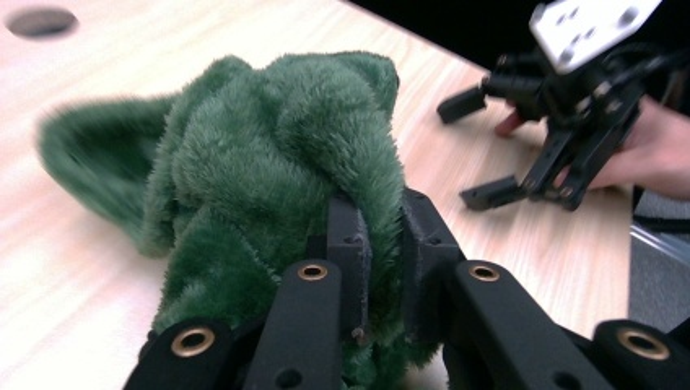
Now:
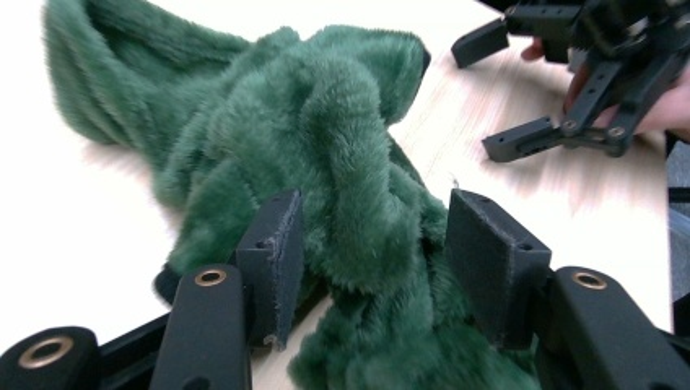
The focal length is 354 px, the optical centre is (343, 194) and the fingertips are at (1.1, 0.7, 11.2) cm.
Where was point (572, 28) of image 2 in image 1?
[536, 97]
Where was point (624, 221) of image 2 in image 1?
[588, 263]
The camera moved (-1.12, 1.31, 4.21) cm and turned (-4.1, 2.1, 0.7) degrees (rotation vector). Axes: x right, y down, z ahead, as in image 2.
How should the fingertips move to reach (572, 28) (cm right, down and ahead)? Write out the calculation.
In image 1: (536, 97)
Lens distortion: small
With the camera's turn undone = (536, 97) rotated by (4.1, -2.1, -0.7) degrees = (522, 69)
Parallax in x = 522 − 572 = -50 px
Pixels from centre = 522 − 343 = 179 px
Depth = (focal length × move right − pixels from centre × move ahead) / parallax = (354 × (-1.12) − 179 × 4.21) / (-50) = (-396.48 − 753.59) / (-50) = -1150.07 / (-50) = 23.0 cm
Right of the camera ≈ 15.1 cm
Down from the camera ≈ -10.9 cm
From the fingertips = (right, down, depth) − fingertips = (15.1, -10.9, 23.0) − (1.1, 0.7, 11.2) = (14.0, -11.6, 11.8) cm
If I closed now, would that point be between the fingertips? no
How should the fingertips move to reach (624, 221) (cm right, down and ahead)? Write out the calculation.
In image 1: (588, 263)
Lens distortion: small
With the camera's turn undone = (588, 263) rotated by (4.1, -2.1, -0.7) degrees = (567, 233)
Parallax in x = 567 − 624 = -57 px
Pixels from centre = 567 − 343 = 224 px
Depth = (focal length × move right − pixels from centre × move ahead) / parallax = (354 × (-1.12) − 224 × 4.21) / (-57) = (-396.48 − 943.04) / (-57) = -1339.52 / (-57) = 23.5 cm
Right of the camera ≈ 18.9 cm
Down from the camera ≈ 1.9 cm
From the fingertips = (right, down, depth) − fingertips = (18.9, 1.9, 23.5) − (1.1, 0.7, 11.2) = (17.8, 1.2, 12.3) cm
If I closed now, would that point be between the fingertips? no
